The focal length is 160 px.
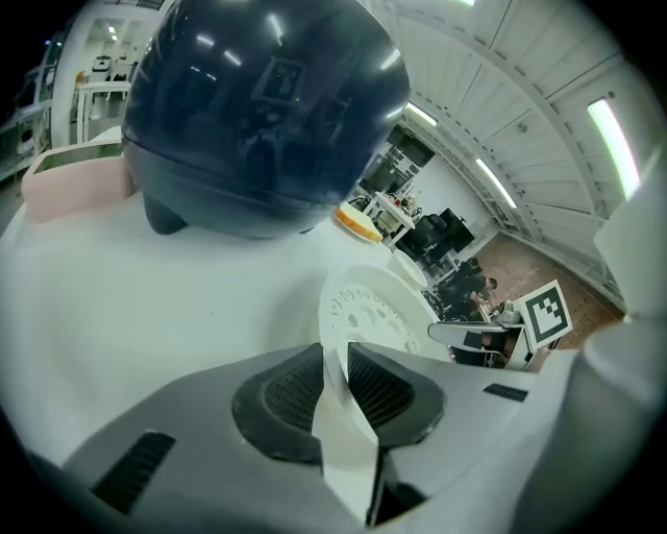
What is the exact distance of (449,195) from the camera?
365.3 centimetres

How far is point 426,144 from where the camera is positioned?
3.257 metres

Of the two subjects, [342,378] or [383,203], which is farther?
[383,203]

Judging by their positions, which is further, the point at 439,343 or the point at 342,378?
the point at 439,343

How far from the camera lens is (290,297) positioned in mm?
158

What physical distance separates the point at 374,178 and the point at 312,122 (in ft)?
16.691

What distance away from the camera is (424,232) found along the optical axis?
2.198 m

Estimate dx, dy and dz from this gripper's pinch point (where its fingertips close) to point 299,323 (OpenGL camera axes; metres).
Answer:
(-0.042, -0.003, -0.038)

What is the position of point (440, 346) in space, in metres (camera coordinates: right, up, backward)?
(0.154, -0.117, -0.189)

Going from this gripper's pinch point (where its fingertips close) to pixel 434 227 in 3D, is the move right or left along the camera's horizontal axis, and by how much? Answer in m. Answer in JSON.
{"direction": "right", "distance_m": 1.530}

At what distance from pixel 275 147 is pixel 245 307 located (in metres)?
0.123

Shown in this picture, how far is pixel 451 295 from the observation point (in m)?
2.473

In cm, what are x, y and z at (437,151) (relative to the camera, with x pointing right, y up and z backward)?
(276.4, 309.1, -322.9)

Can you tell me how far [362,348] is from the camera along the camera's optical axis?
9.5 cm

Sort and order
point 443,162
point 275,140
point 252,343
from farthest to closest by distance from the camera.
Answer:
point 443,162
point 252,343
point 275,140

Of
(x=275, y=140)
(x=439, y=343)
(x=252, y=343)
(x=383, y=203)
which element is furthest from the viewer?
(x=383, y=203)

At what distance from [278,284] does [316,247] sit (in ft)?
0.323

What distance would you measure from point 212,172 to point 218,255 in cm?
8.6

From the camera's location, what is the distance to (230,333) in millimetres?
103

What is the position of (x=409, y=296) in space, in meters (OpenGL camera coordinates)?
(0.102, -0.041, -0.201)

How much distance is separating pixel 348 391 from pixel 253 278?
0.417ft

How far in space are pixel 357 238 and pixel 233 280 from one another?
285 millimetres

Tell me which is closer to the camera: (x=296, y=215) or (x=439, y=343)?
(x=296, y=215)

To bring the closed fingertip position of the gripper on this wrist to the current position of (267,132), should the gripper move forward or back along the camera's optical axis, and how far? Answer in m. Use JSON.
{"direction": "back", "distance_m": 0.040}

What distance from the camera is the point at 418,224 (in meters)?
2.290

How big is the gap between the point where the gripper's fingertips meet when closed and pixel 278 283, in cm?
9.1

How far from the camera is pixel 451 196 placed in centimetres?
364.1
